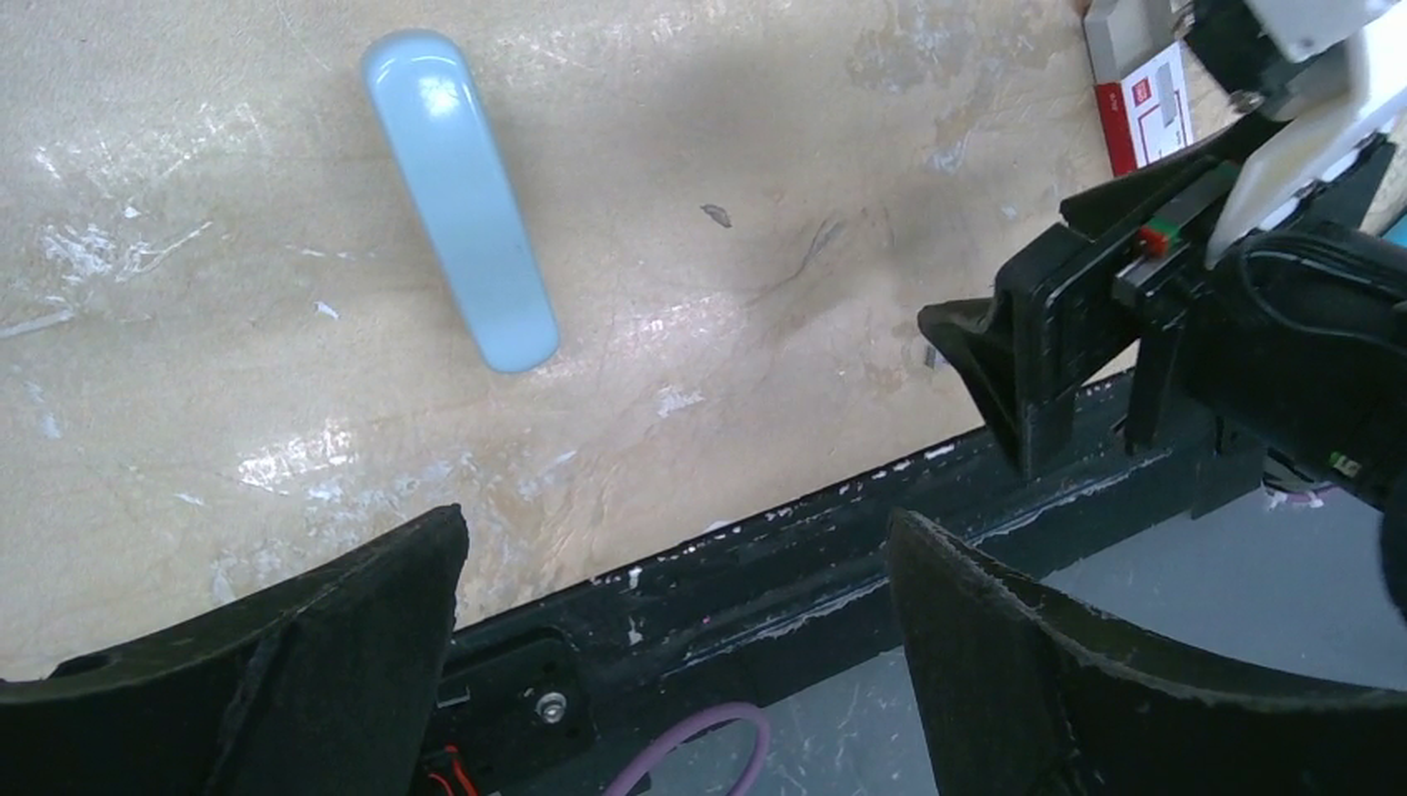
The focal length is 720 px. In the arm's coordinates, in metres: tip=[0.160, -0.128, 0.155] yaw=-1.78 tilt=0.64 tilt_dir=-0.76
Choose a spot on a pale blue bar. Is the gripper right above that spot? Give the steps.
Pale blue bar: pixel (427, 103)
Going straight down, the gripper lands at: (553, 357)
Offset right in the image ~ -0.039 m
Offset up in the image ~ 0.086 m
Image right, in the arm's axes = (cos(yaw), sin(yaw)) = (cos(-1.78), sin(-1.78)) = (-0.208, -0.978)
Image up, in the arm's axes = (-sin(yaw), cos(yaw)) = (0.978, -0.208)
Move = offset right * image right + offset up * image up = -0.039 * (-0.208, -0.978) + 0.086 * (0.978, -0.208) = (0.092, 0.020) m
Goal = tip + move = (0.160, -0.128) + (0.092, 0.020) = (0.252, -0.108) m
Distance to move = sqrt(0.092**2 + 0.020**2) = 0.094 m
Lined up (within 0.02 m)? 0.094 >= 0.02, so no
